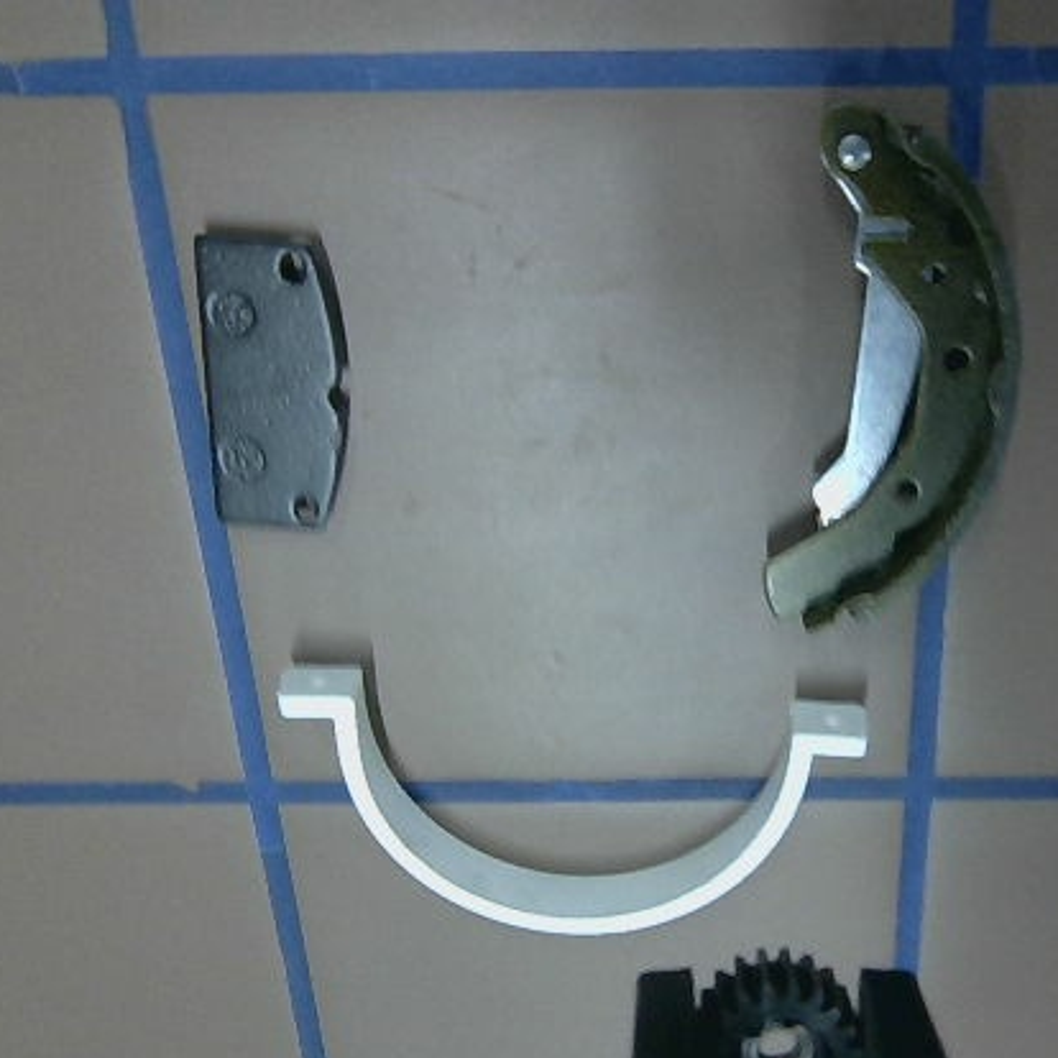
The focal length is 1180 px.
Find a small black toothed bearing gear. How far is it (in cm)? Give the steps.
Location: (783, 1049)
Opposite edges: (704, 1045), (859, 1045)
Size in pixels = 859 - 704 = 155 px
Real size ≈ 1.9 cm
Depth = focal length · real size / size in pixels = 1180 · 1.9 / 155 = 14.5 cm
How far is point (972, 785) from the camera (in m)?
0.44
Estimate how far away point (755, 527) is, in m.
0.40
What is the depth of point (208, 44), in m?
0.34
